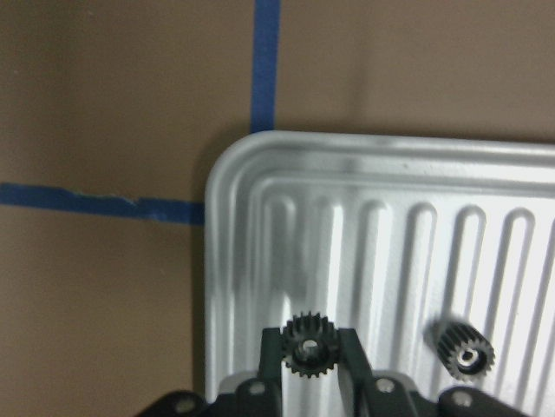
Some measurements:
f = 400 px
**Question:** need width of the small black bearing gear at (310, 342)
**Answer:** 0.02 m

